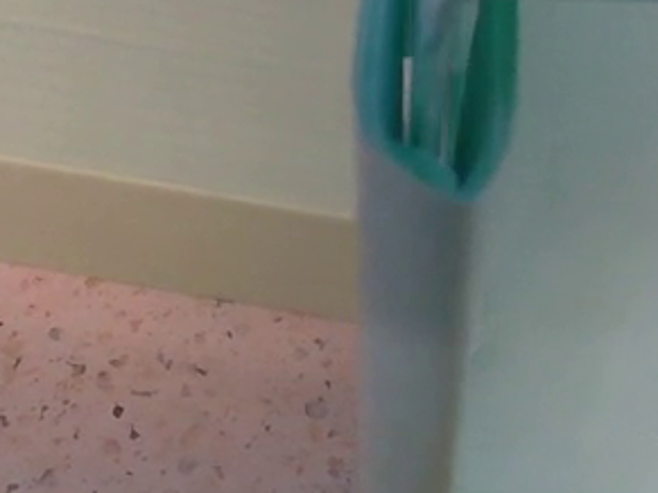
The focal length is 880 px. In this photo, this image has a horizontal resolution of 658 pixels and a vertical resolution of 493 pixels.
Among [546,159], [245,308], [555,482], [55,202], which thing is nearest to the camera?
[546,159]

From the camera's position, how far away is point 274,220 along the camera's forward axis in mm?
140

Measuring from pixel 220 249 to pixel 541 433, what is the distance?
0.216 ft

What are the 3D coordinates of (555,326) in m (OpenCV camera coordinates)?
(0.026, 0.009, 0.101)

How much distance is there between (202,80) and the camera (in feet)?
0.480

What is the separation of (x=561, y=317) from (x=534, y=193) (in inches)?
0.70

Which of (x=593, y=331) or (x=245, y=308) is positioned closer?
(x=593, y=331)

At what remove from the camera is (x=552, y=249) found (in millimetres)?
95

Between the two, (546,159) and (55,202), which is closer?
(546,159)

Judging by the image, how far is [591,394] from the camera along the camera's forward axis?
107 millimetres

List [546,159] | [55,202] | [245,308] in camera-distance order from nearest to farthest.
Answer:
1. [546,159]
2. [55,202]
3. [245,308]

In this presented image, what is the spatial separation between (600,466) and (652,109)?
0.053m

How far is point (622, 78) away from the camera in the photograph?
0.272 feet

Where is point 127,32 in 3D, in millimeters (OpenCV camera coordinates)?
(-33, -35, 150)

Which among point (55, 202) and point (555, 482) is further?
point (55, 202)

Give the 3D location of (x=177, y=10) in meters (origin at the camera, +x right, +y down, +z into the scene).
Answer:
(-0.025, -0.039, 0.152)

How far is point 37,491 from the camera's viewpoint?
156 mm

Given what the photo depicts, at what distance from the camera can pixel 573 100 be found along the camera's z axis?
0.085 meters

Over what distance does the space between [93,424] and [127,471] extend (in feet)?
0.036

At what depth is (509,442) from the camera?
0.113 metres

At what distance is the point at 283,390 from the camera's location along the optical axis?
0.163 m

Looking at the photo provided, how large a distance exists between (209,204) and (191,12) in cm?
3.5
